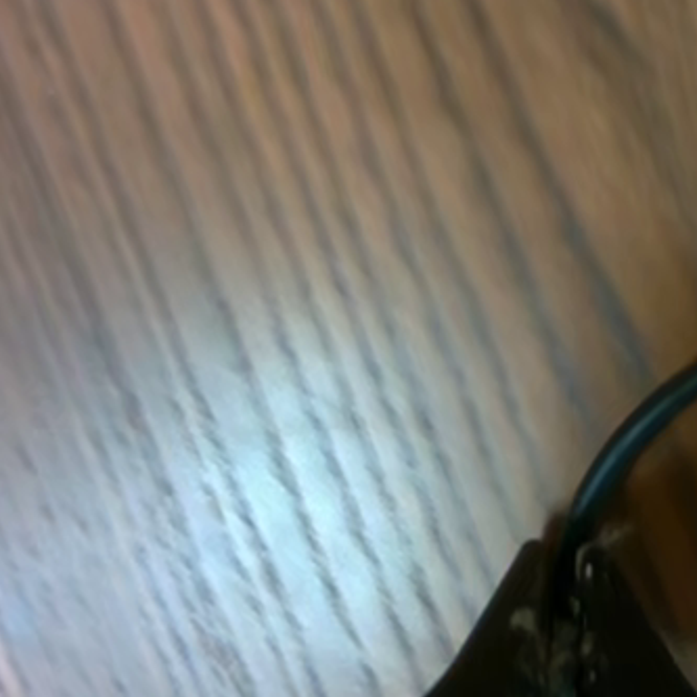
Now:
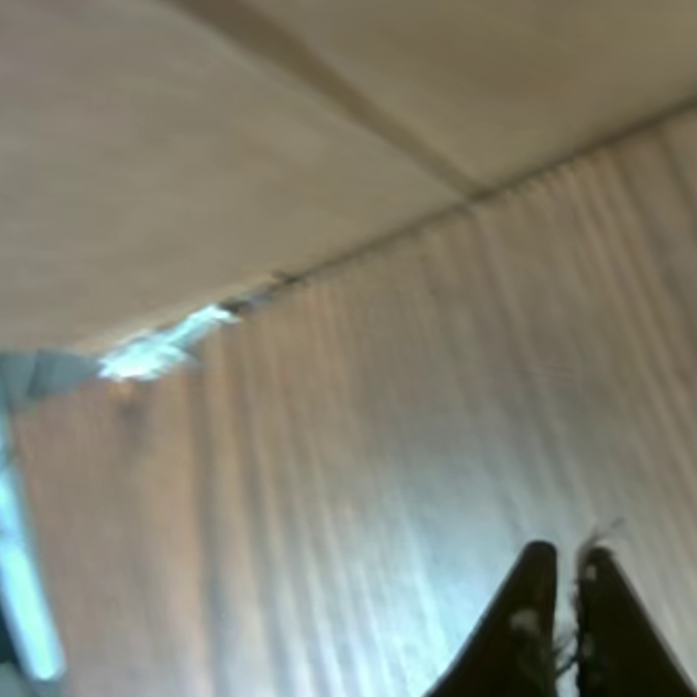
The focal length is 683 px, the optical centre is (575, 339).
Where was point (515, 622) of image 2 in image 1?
on the gripper
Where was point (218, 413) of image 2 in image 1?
out of view
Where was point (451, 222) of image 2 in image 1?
out of view
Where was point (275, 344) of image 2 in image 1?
out of view
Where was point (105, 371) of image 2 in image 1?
out of view
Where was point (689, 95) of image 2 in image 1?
out of view
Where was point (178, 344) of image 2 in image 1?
out of view
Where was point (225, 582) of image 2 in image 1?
out of view
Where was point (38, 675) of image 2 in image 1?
out of view
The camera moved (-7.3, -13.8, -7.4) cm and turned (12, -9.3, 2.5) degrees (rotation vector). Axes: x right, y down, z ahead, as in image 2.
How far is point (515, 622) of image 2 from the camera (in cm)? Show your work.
In image 1: it moves with the camera, so can't triangulate
Depth by eye ≈ 6.9 cm
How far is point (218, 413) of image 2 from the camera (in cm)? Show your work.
In image 1: out of view, so can't triangulate
Depth by eye ≈ 22.5 cm
